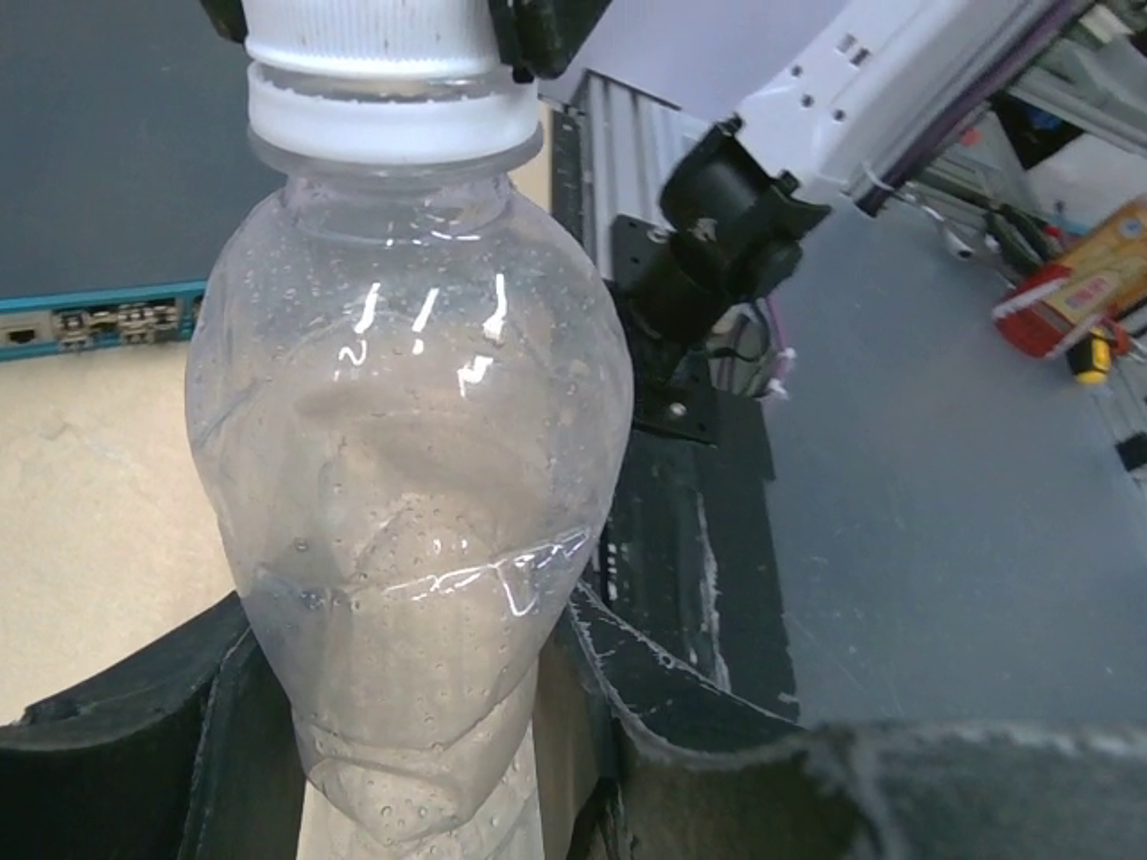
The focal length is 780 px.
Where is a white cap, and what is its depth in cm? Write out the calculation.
Position in the image: (343, 40)
Edges: (250, 82), (513, 82)
Size in the image = 513 − 250 = 263 px
Real size ≈ 2.5 cm
Distance from the camera = focal length × real size ÷ size in the image = 780 × 2.5 ÷ 263 = 7.4 cm
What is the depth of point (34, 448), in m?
0.359
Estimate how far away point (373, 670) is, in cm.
9.0
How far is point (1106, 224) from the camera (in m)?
0.649
